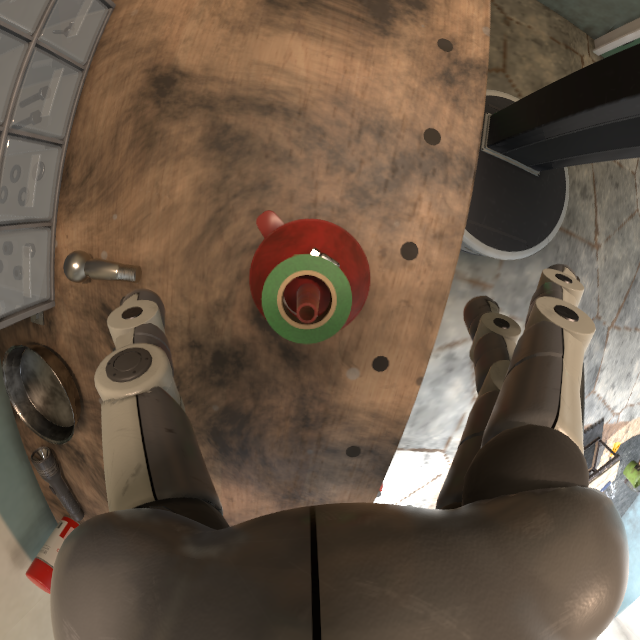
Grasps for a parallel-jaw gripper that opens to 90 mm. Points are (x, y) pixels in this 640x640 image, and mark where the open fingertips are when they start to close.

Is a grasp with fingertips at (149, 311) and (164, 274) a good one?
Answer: No

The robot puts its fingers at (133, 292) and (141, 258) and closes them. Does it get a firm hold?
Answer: No

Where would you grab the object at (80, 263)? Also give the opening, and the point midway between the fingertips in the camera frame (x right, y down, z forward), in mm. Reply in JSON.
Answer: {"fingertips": [[106, 247], [108, 288]], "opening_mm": 45, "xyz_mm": [-228, -55, 285]}

